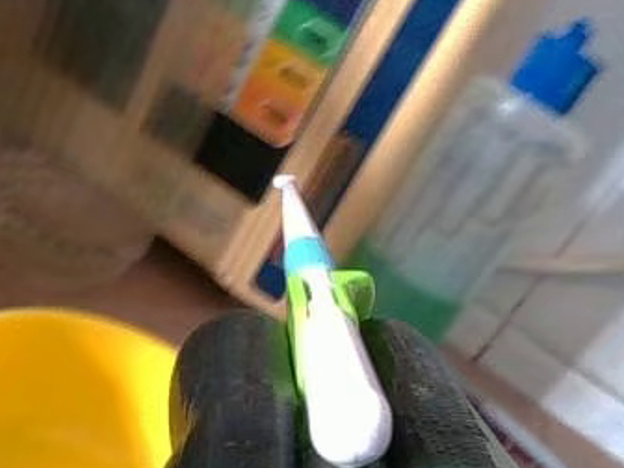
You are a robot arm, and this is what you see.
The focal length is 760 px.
### Which of the spot at pixel (340, 420) and the spot at pixel (251, 62) is at the front, depth-wise? Answer in JSON.
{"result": "spot at pixel (340, 420)"}

### Are the camera and the thin white-handled utensil seen at (327, 359) separated by more than 1 inch? Answer in JSON.
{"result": true}

### If I'm looking through this camera, how far away is the spot at pixel (119, 182) (inches)? Answer in JSON.
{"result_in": 13.1}

### Report the depth difference of the spot at pixel (246, 143) with respect to the spot at pixel (41, 416). Give it in inches. Answer in JSON.
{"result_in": 5.7}

### What depth does the camera see the spot at pixel (452, 429) at (inches)? Answer in JSON.
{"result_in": 2.7}

### Please tell me the depth of the spot at pixel (331, 155) as seen from the camera. Give it in inches. Answer in JSON.
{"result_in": 13.8}

